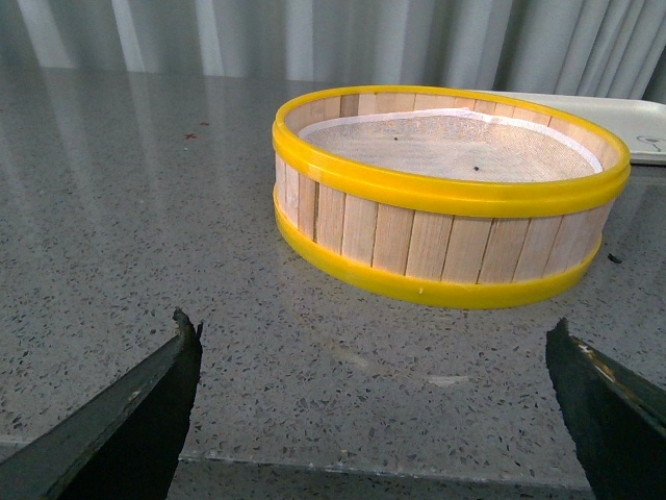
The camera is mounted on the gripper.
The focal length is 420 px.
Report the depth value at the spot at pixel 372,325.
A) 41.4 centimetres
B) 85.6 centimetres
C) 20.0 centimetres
C) 20.0 centimetres
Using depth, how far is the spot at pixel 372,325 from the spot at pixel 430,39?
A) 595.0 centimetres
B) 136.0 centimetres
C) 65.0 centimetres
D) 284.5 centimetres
C) 65.0 centimetres
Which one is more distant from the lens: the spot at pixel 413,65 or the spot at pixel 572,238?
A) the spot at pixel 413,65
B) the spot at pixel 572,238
A) the spot at pixel 413,65
